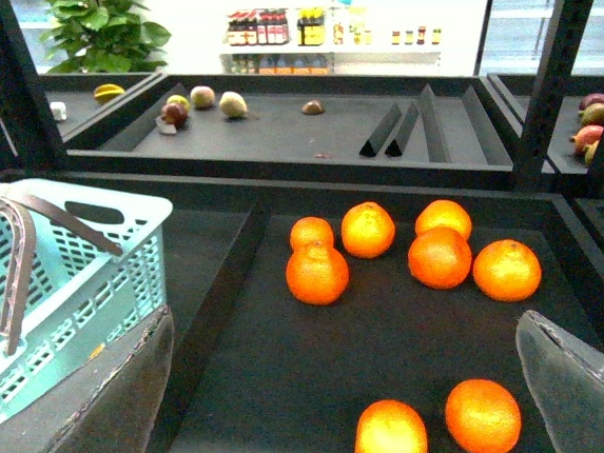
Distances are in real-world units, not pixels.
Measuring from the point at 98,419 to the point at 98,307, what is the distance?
45.0 centimetres

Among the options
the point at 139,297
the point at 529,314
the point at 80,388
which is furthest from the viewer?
the point at 139,297

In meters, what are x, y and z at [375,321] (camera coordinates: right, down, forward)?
(0.112, 0.144, 0.632)

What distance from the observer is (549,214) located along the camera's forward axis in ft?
2.51

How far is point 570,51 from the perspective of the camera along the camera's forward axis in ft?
2.21

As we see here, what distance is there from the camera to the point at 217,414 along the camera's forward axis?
0.53m

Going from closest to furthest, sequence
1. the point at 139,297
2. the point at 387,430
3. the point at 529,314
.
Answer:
1. the point at 529,314
2. the point at 387,430
3. the point at 139,297

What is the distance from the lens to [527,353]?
95 millimetres

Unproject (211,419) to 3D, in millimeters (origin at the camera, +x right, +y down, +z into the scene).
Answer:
(-113, 242, 522)

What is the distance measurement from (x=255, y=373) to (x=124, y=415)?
0.53 meters

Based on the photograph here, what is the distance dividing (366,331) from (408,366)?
0.08 meters

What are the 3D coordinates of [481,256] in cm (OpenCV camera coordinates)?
(28.4, 4.8, 65.8)

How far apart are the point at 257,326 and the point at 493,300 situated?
370 millimetres

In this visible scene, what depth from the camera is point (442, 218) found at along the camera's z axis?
72.2 cm

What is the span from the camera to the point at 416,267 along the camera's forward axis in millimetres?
667

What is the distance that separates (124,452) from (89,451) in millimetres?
12

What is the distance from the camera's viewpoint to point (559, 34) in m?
0.66

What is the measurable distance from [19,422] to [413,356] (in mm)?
570

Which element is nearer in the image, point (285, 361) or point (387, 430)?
point (387, 430)

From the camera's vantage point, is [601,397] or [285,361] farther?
[285,361]

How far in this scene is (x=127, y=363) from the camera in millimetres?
78

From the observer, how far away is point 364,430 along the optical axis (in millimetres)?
434

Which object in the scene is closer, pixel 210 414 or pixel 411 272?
pixel 210 414
